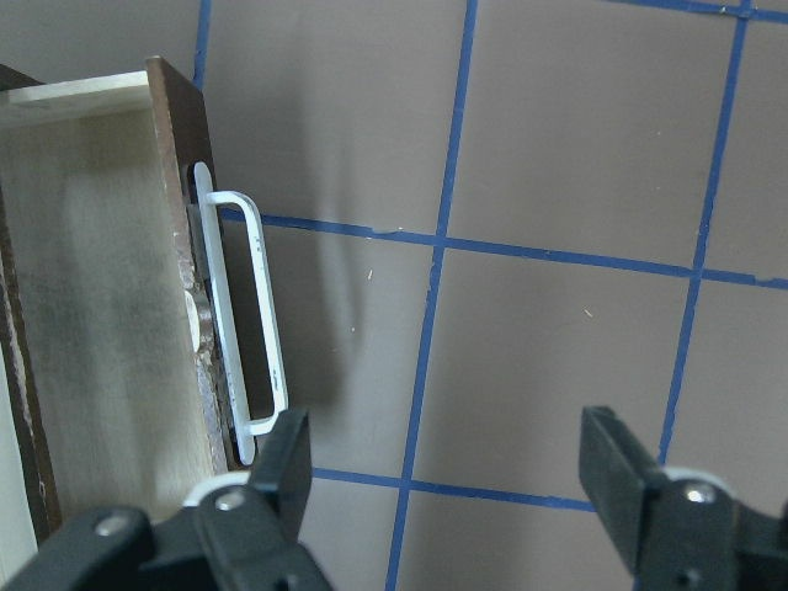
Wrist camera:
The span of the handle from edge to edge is 1.4 in.
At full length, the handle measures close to 6.6 in.
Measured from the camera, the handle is 14.5 in away.
